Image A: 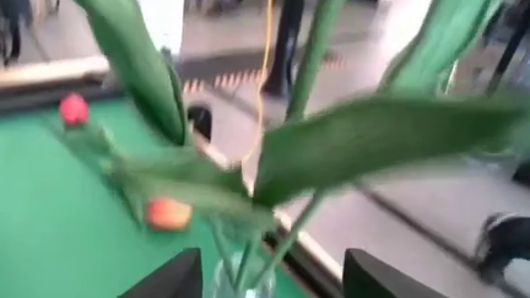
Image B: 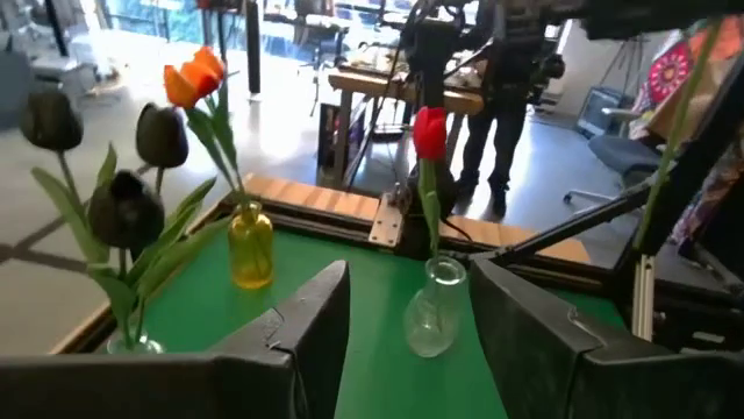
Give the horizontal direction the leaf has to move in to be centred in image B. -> right
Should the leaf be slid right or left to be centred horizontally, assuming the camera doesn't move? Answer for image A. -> left
